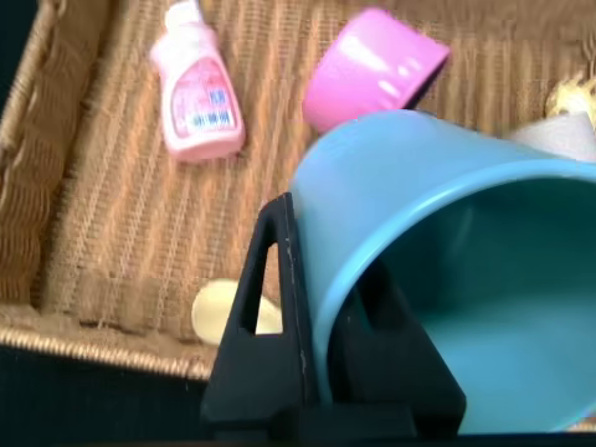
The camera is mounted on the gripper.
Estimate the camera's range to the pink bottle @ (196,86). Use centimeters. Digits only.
26.4
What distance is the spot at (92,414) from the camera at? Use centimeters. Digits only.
24.8
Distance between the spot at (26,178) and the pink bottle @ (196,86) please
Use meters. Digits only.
0.121
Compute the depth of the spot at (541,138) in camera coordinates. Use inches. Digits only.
10.8
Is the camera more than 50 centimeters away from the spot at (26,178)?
no
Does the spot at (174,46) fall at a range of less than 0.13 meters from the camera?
no
